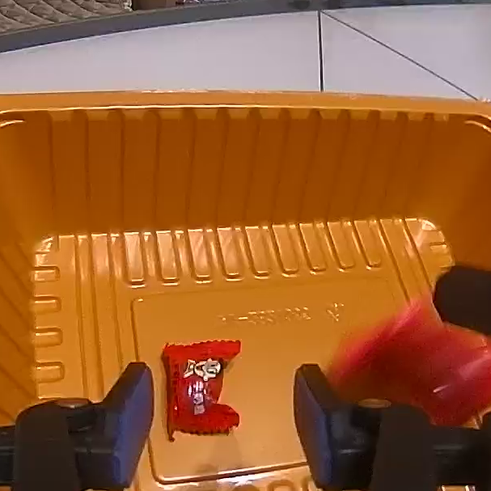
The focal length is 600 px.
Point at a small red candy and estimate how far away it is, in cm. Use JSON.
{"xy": [194, 369], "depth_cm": 23.3}
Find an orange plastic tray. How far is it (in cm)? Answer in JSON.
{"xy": [104, 230], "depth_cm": 28.8}
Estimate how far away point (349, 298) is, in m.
0.29
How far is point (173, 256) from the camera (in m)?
0.29
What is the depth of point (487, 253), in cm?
29.5
